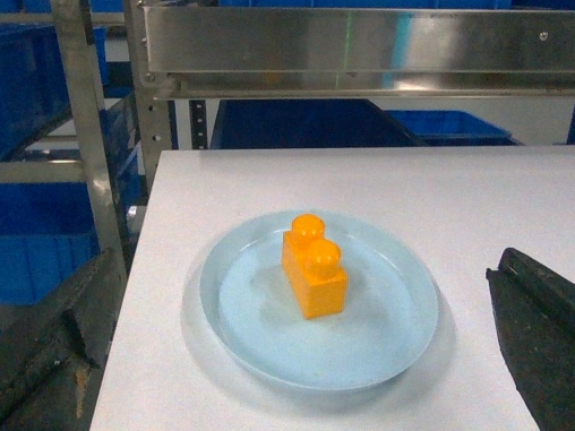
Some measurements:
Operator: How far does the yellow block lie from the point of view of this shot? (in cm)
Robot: 32.8 centimetres.
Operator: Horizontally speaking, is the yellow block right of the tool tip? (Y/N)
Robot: Y
